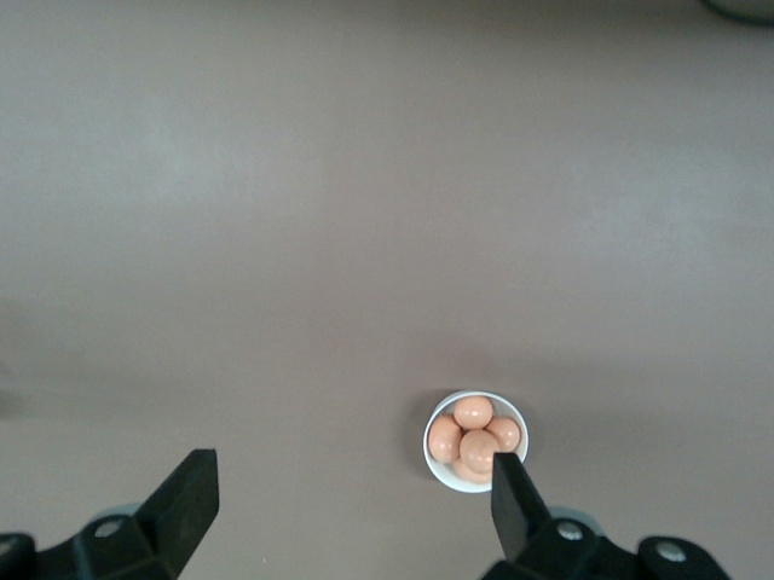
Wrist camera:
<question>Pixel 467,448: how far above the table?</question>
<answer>0.066m</answer>
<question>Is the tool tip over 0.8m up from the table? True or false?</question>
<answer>false</answer>
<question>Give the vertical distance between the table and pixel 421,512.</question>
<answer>0.000m</answer>
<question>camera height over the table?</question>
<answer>0.545m</answer>
